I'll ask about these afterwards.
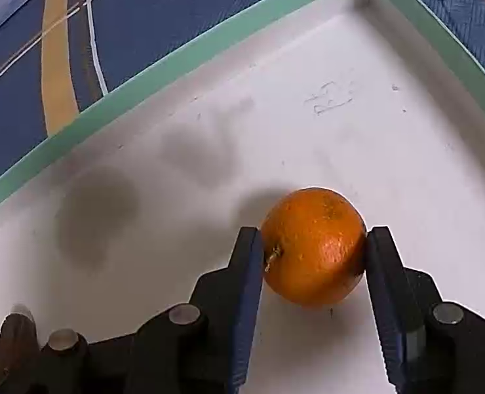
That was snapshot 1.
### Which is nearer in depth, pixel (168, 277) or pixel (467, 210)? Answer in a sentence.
In this photo, of pixel (168, 277) and pixel (467, 210), the one closer to the camera is pixel (467, 210).

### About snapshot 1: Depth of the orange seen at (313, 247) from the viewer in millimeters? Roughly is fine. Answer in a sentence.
The orange seen at (313, 247) is at a depth of 116 mm.

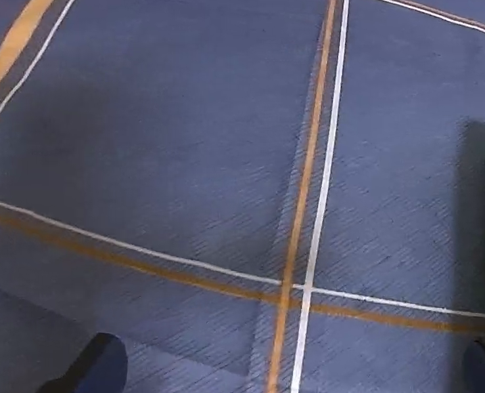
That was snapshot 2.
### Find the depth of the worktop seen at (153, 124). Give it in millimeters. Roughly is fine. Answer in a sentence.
The distance from the camera to the worktop seen at (153, 124) comes out to 211 mm.

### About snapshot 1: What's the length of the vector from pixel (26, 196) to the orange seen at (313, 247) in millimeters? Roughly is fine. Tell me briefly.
Straight-line distance, pixel (26, 196) to the orange seen at (313, 247): 169 mm.

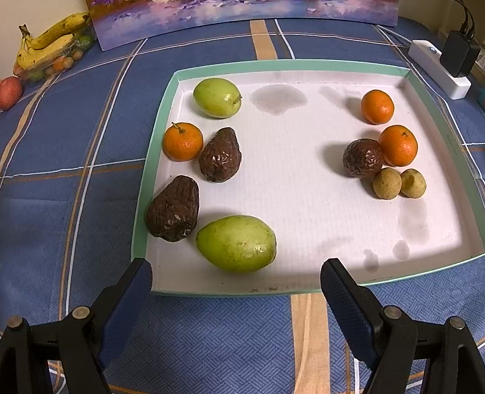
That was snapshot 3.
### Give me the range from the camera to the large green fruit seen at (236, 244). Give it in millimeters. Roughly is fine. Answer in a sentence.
From the lens, the large green fruit seen at (236, 244) is about 151 mm away.

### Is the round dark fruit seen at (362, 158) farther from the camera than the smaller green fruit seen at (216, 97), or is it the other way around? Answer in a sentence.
In terms of distance to the camera, between the round dark fruit seen at (362, 158) and the smaller green fruit seen at (216, 97) the larger belongs to the smaller green fruit.

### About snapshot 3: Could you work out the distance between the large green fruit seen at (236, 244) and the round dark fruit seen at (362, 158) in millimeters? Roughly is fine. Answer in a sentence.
The real-world distance between the large green fruit seen at (236, 244) and the round dark fruit seen at (362, 158) is approximately 114 mm.

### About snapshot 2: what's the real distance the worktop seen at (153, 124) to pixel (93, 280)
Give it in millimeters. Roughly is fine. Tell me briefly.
Straight-line distance, the worktop seen at (153, 124) to pixel (93, 280): 87 mm.

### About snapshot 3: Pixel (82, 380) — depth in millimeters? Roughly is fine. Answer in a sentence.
From the look of it, pixel (82, 380) is 40 mm from the camera.

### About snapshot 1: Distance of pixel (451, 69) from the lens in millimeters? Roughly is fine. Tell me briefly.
The camera is separated from pixel (451, 69) by 132 mm.

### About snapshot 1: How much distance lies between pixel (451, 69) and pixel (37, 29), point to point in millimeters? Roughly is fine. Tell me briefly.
The distance separating pixel (451, 69) and pixel (37, 29) is roughly 288 mm.

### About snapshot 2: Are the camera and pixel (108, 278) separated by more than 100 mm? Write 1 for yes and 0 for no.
1

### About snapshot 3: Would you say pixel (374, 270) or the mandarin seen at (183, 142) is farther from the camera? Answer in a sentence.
Checking pixel (374, 270) against the mandarin seen at (183, 142), the farther from the camera turns out to be the mandarin seen at (183, 142).

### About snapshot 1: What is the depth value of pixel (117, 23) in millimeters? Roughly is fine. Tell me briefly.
Pixel (117, 23) is at a depth of 225 mm.

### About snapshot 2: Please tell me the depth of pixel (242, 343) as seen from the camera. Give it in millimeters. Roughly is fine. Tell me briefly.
The camera is separated from pixel (242, 343) by 161 mm.

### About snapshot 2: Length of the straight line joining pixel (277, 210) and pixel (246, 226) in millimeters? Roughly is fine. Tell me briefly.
The distance from pixel (277, 210) to pixel (246, 226) is 17 mm.

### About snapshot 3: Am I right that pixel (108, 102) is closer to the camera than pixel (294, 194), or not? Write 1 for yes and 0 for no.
0

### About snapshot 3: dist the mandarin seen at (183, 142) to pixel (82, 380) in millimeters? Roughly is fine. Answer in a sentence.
As the crow flies, the mandarin seen at (183, 142) to pixel (82, 380) is 188 mm.

